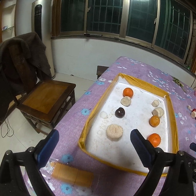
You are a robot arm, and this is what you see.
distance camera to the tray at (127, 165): 14.3 cm
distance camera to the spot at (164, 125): 22.6 cm
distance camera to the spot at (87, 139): 18.2 cm
